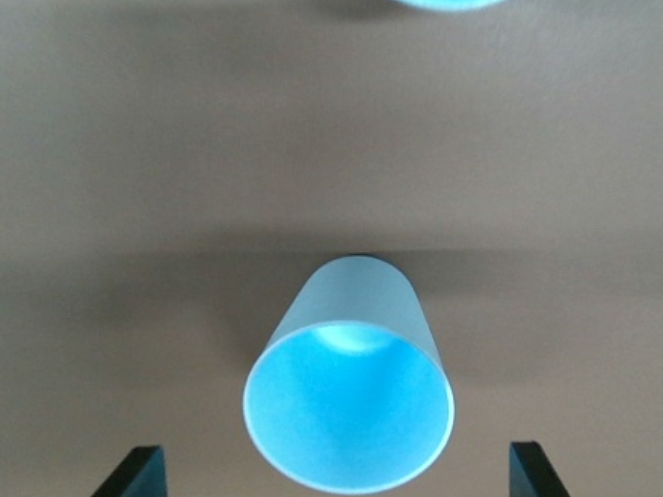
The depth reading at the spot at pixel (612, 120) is 25 cm.
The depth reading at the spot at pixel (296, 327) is 21 cm.
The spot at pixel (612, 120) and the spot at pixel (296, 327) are 16 cm apart.
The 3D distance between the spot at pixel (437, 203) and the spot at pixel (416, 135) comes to 3 cm.
